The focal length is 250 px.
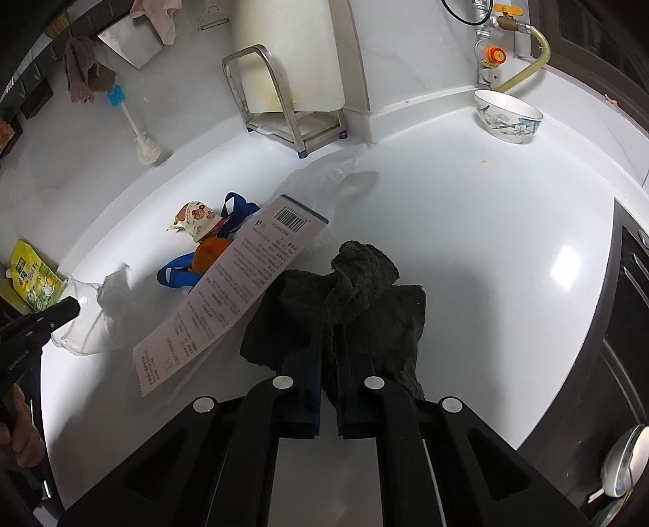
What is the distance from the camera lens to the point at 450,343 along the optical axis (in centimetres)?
14.8

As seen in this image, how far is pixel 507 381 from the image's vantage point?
0.404 ft

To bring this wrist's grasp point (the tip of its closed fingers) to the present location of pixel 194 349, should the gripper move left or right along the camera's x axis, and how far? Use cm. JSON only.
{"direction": "left", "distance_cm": 9.1}

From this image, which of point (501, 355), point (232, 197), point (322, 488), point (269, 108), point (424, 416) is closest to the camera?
point (424, 416)

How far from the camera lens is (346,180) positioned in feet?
0.86

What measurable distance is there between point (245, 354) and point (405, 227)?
16.4cm

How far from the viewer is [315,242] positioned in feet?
0.71

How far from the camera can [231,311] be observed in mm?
162

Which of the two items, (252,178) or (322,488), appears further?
(252,178)

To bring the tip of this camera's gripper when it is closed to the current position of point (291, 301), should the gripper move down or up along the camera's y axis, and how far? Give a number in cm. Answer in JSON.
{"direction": "up", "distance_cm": 2.2}

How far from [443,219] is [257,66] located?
0.32 m

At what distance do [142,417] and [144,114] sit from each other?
46.5cm

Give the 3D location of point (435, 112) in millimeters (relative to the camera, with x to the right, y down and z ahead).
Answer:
(180, -268, 317)

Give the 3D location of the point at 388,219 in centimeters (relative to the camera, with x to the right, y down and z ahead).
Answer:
(5.7, -5.1, 21.8)

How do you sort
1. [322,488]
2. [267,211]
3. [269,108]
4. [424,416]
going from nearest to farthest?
[424,416] < [322,488] < [267,211] < [269,108]

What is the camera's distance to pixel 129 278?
259 mm

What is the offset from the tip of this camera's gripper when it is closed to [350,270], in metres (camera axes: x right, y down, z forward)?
(0.012, -0.040, 0.004)

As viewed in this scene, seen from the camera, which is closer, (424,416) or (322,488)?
(424,416)

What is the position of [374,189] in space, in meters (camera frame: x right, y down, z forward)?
(0.050, -0.089, 0.244)

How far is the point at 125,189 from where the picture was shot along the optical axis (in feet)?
1.15

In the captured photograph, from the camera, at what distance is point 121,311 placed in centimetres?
23.0

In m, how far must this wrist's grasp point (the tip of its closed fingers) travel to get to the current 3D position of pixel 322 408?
0.05

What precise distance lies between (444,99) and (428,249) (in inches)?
12.62

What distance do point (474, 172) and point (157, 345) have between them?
355mm

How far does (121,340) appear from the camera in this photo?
20.6 centimetres

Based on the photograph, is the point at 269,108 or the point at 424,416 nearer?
the point at 424,416

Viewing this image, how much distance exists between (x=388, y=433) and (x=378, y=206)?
208 millimetres
